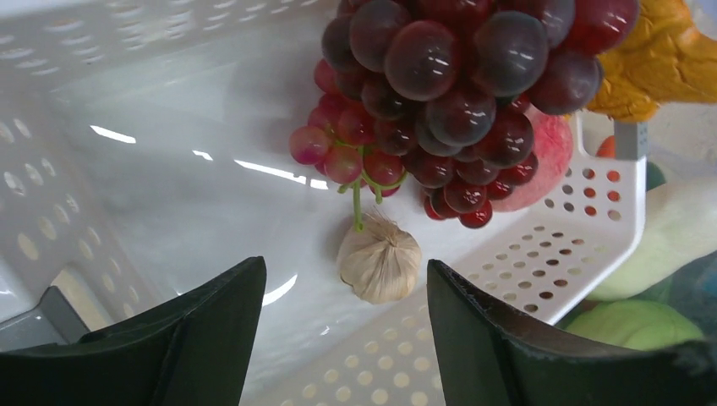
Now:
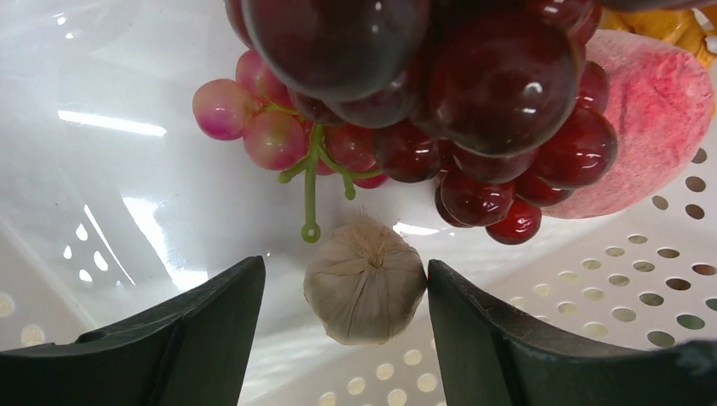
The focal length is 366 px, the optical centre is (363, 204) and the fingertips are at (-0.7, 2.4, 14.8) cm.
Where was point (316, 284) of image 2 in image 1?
[349, 263]
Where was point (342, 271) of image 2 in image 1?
[368, 251]
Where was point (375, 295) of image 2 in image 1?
[392, 266]
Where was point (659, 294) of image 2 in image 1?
[556, 259]
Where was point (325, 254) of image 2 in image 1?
[354, 241]
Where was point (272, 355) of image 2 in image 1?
[304, 333]
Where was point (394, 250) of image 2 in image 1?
[402, 235]
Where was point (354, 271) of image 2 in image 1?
[378, 250]
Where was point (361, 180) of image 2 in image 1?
[385, 191]
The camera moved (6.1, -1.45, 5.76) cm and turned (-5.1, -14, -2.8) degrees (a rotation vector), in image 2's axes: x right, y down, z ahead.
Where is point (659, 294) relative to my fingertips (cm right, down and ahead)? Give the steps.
In image 1: (556, 259)
Lens distortion: small
Corrected for the turn = (556, 259) rotated by (5.1, 14, 2.8) degrees = (684, 246)
Shift in y = 246 - 294 = -48 px
Pixels from centre = 246 - 204 = 42 px
Depth = (focal length × move down - pixels from centre × move ahead) / shift = (366 × (-1.45) - 42 × 5.76) / (-48) = (-530.7 - 241.92) / (-48) = -772.62 / (-48) = 16.1 cm
Right of the camera ≈ 13.2 cm
Down from the camera ≈ 4.0 cm
From the fingertips = (right, down, depth) - fingertips = (13.2, 4.0, 16.1) - (-0.7, 2.4, 14.8) = (13.9, 1.6, 1.3) cm
Would the fingertips close on that exact spot? no
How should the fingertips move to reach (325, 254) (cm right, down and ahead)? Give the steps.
In image 1: (354, 241)
Lens distortion: small
Corrected for the turn = (354, 241) rotated by (5.1, 14, 2.8) degrees = (444, 210)
Shift in x = 444 - 325 = 119 px
Pixels from centre = 444 - 363 = 81 px
Depth = (focal length × move right - pixels from centre × move ahead) / shift = (366 × 6.1 - 81 × 5.76) / 119 = (2232.6 - 466.56) / 119 = 1766.04 / 119 = 14.8 cm
Right of the camera = (x - centre x) × depth / focal length = (325 - 363) × 14.8 / 366 = -1.5 cm
Down from the camera = (y - centre y) × depth / focal length = (254 - 204) × 14.8 / 366 = 2.0 cm
From the fingertips = (right, down, depth) - fingertips = (-1.5, 2.0, 14.8) - (-0.7, 2.4, 14.8) = (-0.8, -0.4, 0.0) cm
Would the fingertips close on that exact spot? yes
